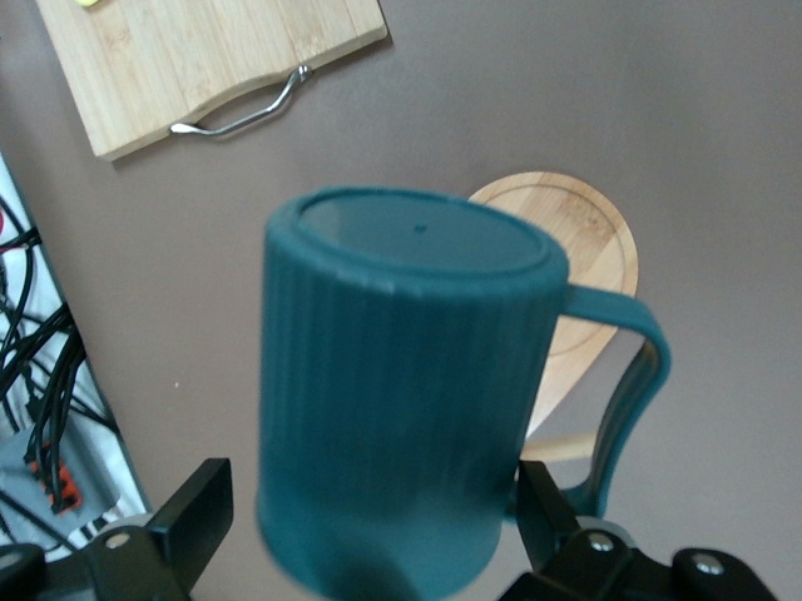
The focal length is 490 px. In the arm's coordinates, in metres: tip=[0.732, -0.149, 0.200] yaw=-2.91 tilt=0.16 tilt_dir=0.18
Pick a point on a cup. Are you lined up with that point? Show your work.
Cup: at (416, 303)
Spot straight below the gripper: (374, 489)
Offset right in the image ≈ 0.022 m
Offset up in the image ≈ 0.067 m
Image right, in the arm's axes = (cos(yaw), sin(yaw)) = (cos(-2.91), sin(-2.91)) = (-0.973, -0.230)
Image up, in the arm's axes = (-sin(yaw), cos(yaw)) = (0.230, -0.973)
Move = offset right * image right + offset up * image up = 0.022 * (-0.973, -0.230) + 0.067 * (0.230, -0.973) = (-0.006, -0.070) m
Goal = tip + move = (0.732, -0.149) + (-0.006, -0.070) = (0.726, -0.219) m
Distance to move = sqrt((-0.006)^2 + (-0.070)^2) = 0.070 m
Lined up (within 0.02 m)? 0.070 >= 0.02, so no
